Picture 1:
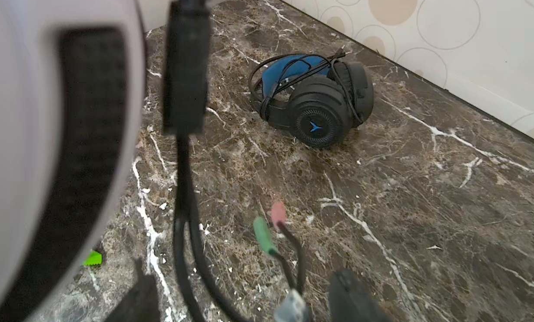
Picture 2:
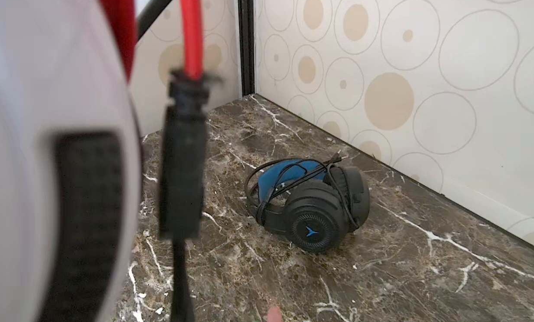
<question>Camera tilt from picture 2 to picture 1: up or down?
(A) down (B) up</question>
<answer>(A)</answer>
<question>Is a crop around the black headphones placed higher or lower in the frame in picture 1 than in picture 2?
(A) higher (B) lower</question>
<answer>(A)</answer>
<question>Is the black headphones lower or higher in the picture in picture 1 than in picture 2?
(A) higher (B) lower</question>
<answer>(A)</answer>
